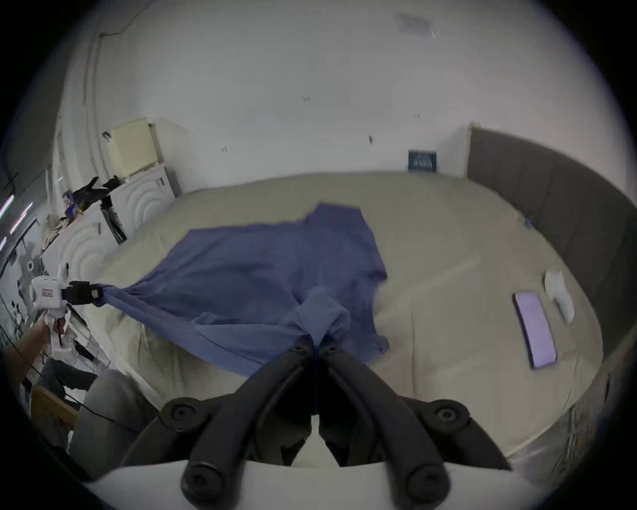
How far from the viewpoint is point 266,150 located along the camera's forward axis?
105.0cm

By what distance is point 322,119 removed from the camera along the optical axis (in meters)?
0.886

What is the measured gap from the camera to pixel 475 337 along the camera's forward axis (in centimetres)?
20.4

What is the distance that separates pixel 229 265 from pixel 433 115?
119.8 cm

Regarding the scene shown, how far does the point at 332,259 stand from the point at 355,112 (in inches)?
36.94

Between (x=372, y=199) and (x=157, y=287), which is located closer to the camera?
(x=157, y=287)

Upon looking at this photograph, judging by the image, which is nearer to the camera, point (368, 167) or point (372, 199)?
point (372, 199)

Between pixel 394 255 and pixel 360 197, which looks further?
pixel 360 197

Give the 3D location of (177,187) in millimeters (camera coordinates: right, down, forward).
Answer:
(-1287, -621, 1341)

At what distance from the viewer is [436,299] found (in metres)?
0.274

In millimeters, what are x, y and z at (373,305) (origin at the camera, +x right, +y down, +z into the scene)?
(89, 82, 291)

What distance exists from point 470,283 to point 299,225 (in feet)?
1.383

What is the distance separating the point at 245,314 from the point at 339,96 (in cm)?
111.1

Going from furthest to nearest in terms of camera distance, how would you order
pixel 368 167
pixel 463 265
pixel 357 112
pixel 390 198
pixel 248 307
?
pixel 368 167, pixel 357 112, pixel 390 198, pixel 463 265, pixel 248 307

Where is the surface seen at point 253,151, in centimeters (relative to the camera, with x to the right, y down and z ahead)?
(-42.7, -68.1, 106.7)

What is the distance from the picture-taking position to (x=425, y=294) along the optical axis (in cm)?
28.7

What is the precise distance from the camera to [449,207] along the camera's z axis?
504 mm

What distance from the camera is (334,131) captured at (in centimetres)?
92.0

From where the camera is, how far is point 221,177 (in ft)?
4.003

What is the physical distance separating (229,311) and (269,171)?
1090 millimetres

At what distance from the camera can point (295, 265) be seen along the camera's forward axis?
35.5 cm

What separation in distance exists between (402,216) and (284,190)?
0.548 m

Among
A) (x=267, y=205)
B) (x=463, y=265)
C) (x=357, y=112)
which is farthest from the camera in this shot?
(x=357, y=112)
